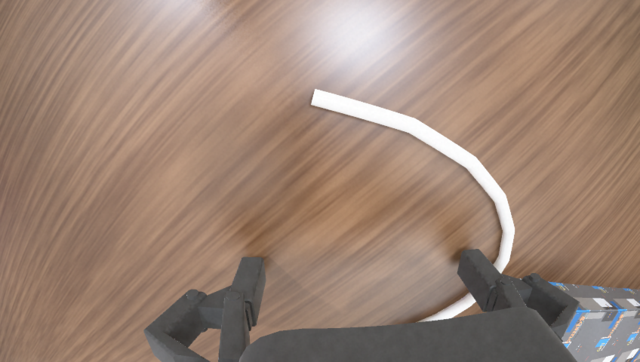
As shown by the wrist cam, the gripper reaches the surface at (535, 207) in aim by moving up.
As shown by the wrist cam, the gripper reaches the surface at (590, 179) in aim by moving up.
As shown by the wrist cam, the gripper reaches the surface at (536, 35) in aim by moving up.
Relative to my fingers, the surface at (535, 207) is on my right.
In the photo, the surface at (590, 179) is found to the right of the gripper.
